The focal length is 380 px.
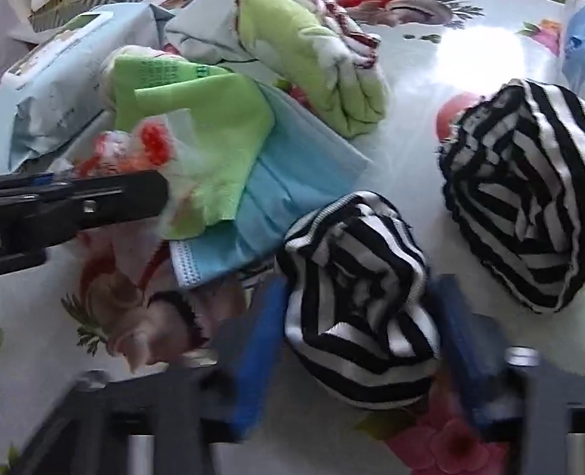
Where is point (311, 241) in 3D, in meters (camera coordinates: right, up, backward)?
(0.006, -0.001, -0.116)

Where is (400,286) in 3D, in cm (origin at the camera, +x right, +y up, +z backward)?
(2.8, -1.3, -10.0)

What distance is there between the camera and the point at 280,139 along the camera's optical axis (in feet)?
0.523

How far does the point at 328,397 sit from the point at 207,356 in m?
0.052

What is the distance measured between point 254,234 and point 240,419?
0.084 m

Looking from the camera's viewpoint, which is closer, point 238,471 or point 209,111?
point 238,471

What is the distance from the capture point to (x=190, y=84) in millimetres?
168

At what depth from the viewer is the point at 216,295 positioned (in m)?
0.148

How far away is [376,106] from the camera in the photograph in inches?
6.32

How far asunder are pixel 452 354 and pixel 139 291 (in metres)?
0.128

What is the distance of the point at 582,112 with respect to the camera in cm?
8.8

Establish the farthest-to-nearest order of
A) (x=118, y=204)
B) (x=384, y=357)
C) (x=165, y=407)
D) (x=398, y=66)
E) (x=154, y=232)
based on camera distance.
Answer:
(x=398, y=66) > (x=154, y=232) > (x=118, y=204) > (x=384, y=357) > (x=165, y=407)

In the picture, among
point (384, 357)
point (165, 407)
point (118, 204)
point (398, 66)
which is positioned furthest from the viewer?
point (398, 66)

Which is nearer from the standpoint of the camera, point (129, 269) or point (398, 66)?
point (129, 269)

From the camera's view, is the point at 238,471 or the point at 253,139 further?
the point at 253,139

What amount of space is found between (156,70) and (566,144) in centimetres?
18.5

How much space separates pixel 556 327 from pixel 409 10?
0.787 ft

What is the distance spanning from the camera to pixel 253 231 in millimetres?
146

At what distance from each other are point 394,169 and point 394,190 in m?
0.012

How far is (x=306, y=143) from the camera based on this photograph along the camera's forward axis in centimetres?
15.2

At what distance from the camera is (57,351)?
0.150 meters

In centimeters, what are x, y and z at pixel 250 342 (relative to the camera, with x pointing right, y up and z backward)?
(-1.0, -2.5, -8.8)

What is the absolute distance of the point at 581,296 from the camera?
10.9 cm
